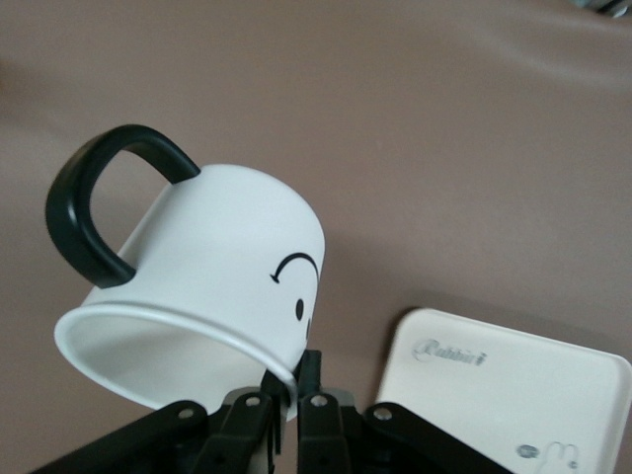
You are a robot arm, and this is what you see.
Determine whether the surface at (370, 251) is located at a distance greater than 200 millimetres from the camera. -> yes
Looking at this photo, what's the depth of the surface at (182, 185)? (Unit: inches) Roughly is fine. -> It's about 7 inches away.
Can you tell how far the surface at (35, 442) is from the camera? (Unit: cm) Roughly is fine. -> Its depth is about 39 centimetres.
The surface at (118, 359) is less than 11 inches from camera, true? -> yes
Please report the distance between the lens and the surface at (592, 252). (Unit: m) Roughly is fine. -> Roughly 0.46 metres.
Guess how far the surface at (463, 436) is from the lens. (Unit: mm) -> Depth: 445 millimetres.
